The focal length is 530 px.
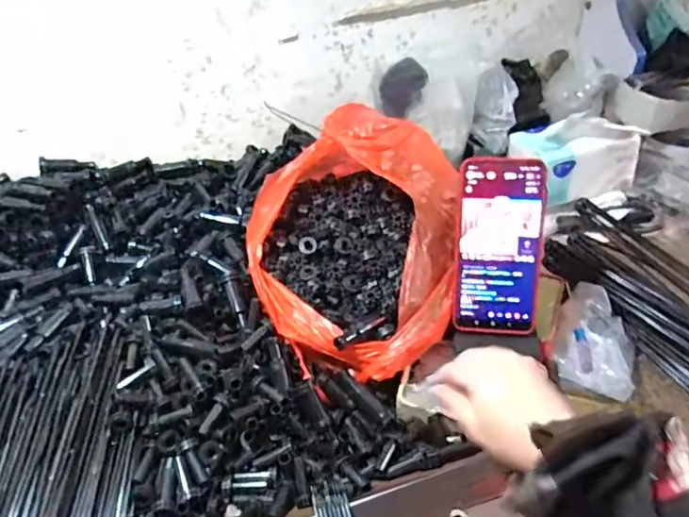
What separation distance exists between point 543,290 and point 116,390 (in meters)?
0.452

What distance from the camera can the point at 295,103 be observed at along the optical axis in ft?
2.494

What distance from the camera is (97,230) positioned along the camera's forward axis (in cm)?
67.9

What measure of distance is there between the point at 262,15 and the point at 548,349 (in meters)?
0.531

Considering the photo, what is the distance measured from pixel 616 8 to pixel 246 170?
1.915ft

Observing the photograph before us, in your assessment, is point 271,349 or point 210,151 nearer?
point 271,349

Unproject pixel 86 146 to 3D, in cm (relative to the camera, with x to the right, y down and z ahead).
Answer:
(-35.2, -15.2, 71.9)

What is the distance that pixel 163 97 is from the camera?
70.9 centimetres

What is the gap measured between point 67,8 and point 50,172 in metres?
0.208

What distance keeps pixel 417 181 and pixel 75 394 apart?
1.247 feet

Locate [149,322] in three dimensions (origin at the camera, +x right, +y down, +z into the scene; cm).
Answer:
(-19.8, 6.5, 53.5)

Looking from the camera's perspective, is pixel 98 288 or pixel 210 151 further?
pixel 210 151

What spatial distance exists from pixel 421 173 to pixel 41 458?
1.405 feet

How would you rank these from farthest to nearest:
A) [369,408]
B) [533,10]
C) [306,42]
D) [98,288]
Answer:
[533,10], [306,42], [98,288], [369,408]

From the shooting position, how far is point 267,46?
27.69 inches

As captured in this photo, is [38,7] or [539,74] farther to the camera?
[539,74]

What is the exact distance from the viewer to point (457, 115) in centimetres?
70.6

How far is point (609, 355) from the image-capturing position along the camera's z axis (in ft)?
1.700

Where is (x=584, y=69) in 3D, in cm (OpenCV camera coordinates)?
(33.4, -26.3, 73.2)

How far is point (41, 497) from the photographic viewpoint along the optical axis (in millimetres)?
419

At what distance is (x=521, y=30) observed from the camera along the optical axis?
80.5 cm

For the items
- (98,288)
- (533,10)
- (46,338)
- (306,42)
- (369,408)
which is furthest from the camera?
(533,10)

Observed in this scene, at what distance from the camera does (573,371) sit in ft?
1.684
